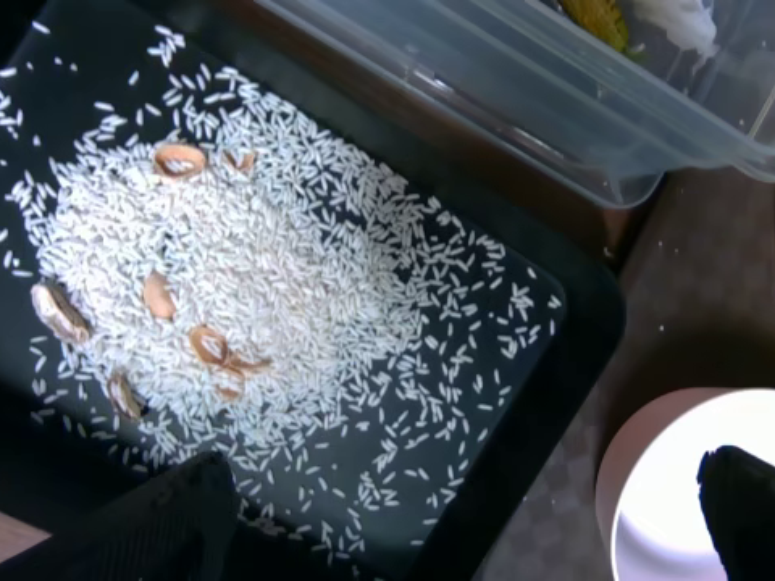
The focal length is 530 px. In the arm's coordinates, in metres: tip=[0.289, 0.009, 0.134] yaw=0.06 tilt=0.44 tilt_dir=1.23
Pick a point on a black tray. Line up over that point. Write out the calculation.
Black tray: at (544, 405)
Spot straight below the gripper: (405, 350)
Error right in the image: about 0.061 m
Error up in the image: about -0.025 m
Image right, in the arm's axes = (cos(yaw), sin(yaw)) = (cos(0.06), sin(0.06)) = (0.998, 0.060)
Image up, in the arm's axes = (-sin(yaw), cos(yaw)) = (-0.060, 0.998)
Move = error right * image right + error up * image up = 0.061 * (0.998, 0.060) + (-0.025) * (-0.060, 0.998) = (0.062, -0.021) m
Goal = tip + move = (0.289, 0.009) + (0.062, -0.021) = (0.351, -0.012) m
Distance to move = sqrt(0.062^2 + (-0.021)^2) = 0.065 m
Lined up before the move (within 0.02 m)? 0.065 >= 0.02, so no
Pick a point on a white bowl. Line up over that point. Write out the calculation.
White bowl: at (645, 535)
Spot straight below the gripper: (405, 350)
Error right in the image: about 0.118 m
Error up in the image: about -0.095 m
Image right, in the arm's axes = (cos(yaw), sin(yaw)) = (cos(0.06), sin(0.06)) = (0.998, 0.060)
Image up, in the arm's axes = (-sin(yaw), cos(yaw)) = (-0.060, 0.998)
Move = error right * image right + error up * image up = 0.118 * (0.998, 0.060) + (-0.095) * (-0.060, 0.998) = (0.123, -0.088) m
Goal = tip + move = (0.289, 0.009) + (0.123, -0.088) = (0.412, -0.079) m
Distance to move = sqrt(0.123^2 + (-0.088)^2) = 0.151 m
Lined up before the move (within 0.02 m)? 0.151 >= 0.02, so no
